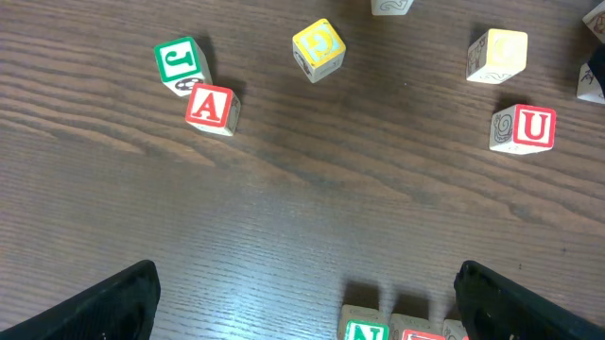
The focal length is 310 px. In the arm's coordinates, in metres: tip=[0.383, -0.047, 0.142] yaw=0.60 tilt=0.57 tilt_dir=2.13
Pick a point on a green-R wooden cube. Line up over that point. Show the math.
Green-R wooden cube: at (180, 55)
Spot straight below the gripper: (298, 233)
Offset right in the image ≈ -0.090 m
Offset up in the image ≈ 0.133 m
Image right, in the arm's axes = (cos(yaw), sin(yaw)) = (cos(0.60), sin(0.60)) = (0.825, 0.565)
Image up, in the arm's axes = (-sin(yaw), cos(yaw)) = (-0.565, 0.825)
Move = offset right × image right + offset up × image up = -0.090 × (0.825, 0.565) + 0.133 × (-0.565, 0.825) = (-0.149, 0.059) m
Target = tip + move = (0.383, -0.047) + (-0.149, 0.059) = (0.234, 0.012) m
Distance to move = √((-0.149)² + 0.059²) = 0.160 m
Lined up before the move (within 0.02 m)? 0.160 ≥ 0.02, so no
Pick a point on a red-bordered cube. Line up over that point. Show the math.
Red-bordered cube: at (213, 110)
Spot straight below the gripper: (298, 233)
Offset right in the image ≈ -0.064 m
Offset up in the image ≈ 0.091 m
Image right, in the arm's axes = (cos(yaw), sin(yaw)) = (cos(0.60), sin(0.60)) = (0.825, 0.565)
Image up, in the arm's axes = (-sin(yaw), cos(yaw)) = (-0.565, 0.825)
Move = offset right × image right + offset up × image up = -0.064 × (0.825, 0.565) + 0.091 × (-0.565, 0.825) = (-0.104, 0.039) m
Target = tip + move = (0.383, -0.047) + (-0.104, 0.039) = (0.279, -0.008) m
Distance to move = √((-0.104)² + 0.039²) = 0.111 m
Lined up before the move (within 0.02 m)? 0.111 ≥ 0.02, so no
